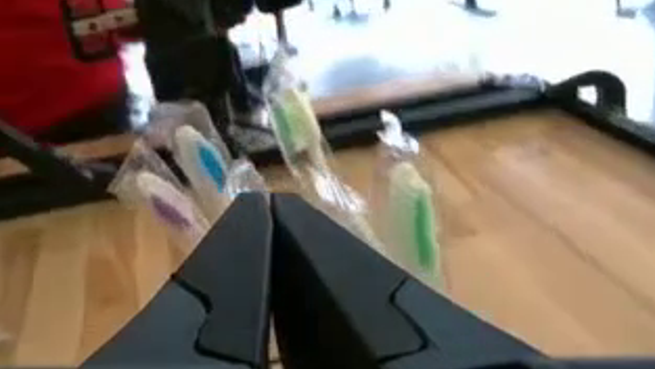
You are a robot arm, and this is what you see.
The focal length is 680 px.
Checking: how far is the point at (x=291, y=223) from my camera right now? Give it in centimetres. It's 9.4 cm away.
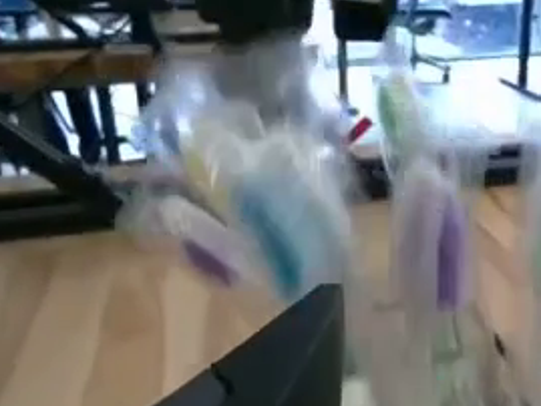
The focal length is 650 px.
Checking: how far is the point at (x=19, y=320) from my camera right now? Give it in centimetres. It's 47.7 cm away.
